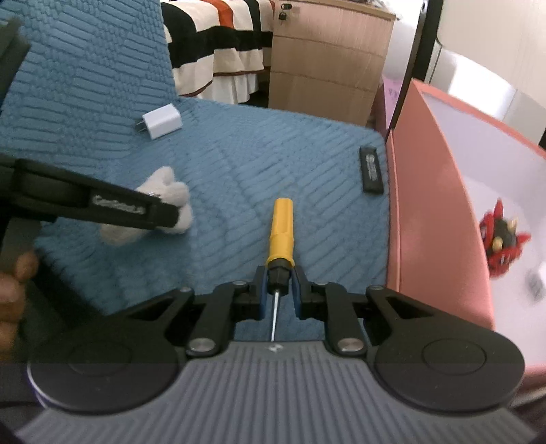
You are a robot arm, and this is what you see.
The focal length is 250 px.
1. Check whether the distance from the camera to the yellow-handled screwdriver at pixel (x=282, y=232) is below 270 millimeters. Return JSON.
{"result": true}
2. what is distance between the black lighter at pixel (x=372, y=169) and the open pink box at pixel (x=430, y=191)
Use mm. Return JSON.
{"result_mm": 137}
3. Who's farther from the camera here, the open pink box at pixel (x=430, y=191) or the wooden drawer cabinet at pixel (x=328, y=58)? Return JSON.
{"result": "wooden drawer cabinet"}
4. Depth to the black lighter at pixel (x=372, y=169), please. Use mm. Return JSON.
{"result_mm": 293}
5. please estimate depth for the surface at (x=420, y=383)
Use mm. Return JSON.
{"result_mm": 38}
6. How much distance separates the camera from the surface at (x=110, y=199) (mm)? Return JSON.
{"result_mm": 99}
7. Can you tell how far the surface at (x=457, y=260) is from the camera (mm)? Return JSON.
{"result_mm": 104}
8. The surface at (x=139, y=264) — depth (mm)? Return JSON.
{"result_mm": 205}
